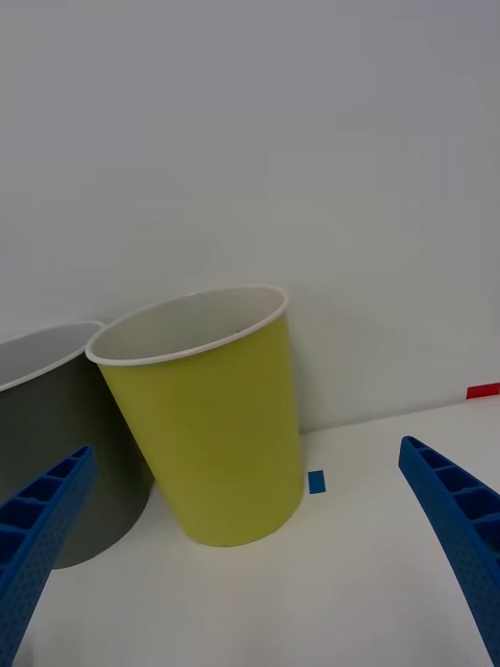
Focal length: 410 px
The segment joining the surface at <232, 282> and the light green bin located at <208, 438> has a length of 20.9 cm.
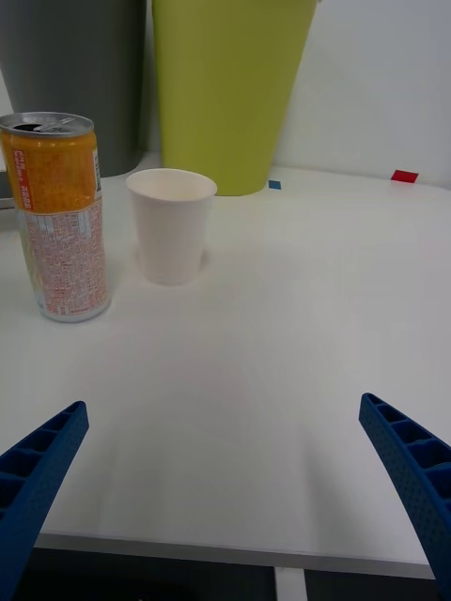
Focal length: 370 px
The segment joining the orange can located at <57, 215> and the paper cup located at <172, 225> has a length of 8.6 cm.
